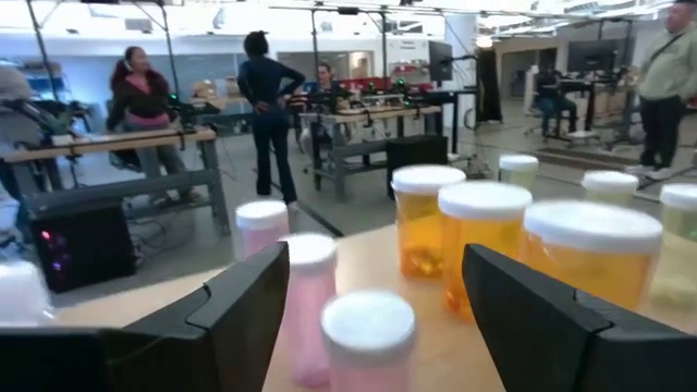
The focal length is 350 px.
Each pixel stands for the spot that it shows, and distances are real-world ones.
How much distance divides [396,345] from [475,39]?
4940 mm

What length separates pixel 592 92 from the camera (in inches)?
162.02

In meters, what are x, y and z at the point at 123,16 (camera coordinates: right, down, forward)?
(-2.387, -1.914, 3.656)

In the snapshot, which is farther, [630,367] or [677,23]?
[677,23]

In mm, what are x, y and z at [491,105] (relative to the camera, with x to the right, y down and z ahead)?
(1626, -1093, 4069)

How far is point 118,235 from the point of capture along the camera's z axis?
2.174m

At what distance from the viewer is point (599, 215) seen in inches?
5.52

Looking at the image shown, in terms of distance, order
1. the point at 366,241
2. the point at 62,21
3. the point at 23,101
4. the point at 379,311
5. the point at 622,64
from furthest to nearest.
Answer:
the point at 622,64, the point at 62,21, the point at 23,101, the point at 366,241, the point at 379,311

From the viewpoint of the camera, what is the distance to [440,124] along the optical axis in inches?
142.77

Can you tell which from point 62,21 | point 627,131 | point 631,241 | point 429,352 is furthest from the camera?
point 627,131

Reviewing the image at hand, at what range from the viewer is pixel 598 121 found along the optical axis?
429.9 cm

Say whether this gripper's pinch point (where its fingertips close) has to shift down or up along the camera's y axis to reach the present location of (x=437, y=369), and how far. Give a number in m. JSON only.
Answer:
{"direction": "down", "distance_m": 0.058}

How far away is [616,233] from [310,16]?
14.915ft

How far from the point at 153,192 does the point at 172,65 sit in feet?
6.997

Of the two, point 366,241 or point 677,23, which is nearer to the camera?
point 366,241

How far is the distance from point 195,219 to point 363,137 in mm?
1800

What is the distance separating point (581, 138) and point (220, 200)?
4.232 meters

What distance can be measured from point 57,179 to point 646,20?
5898 millimetres

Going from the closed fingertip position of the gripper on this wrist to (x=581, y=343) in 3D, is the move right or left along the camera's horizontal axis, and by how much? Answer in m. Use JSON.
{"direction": "right", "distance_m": 0.031}

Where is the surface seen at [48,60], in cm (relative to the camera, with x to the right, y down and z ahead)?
(-303.0, -139.1, 349.3)

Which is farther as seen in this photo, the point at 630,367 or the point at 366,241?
the point at 366,241

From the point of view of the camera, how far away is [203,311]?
63 mm

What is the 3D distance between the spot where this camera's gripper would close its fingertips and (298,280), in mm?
44

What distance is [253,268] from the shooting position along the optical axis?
8.3cm

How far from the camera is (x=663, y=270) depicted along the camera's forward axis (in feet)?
0.634

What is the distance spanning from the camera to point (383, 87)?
12.019ft

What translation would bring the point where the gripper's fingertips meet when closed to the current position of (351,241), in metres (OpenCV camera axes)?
(-0.010, 0.016, 0.188)
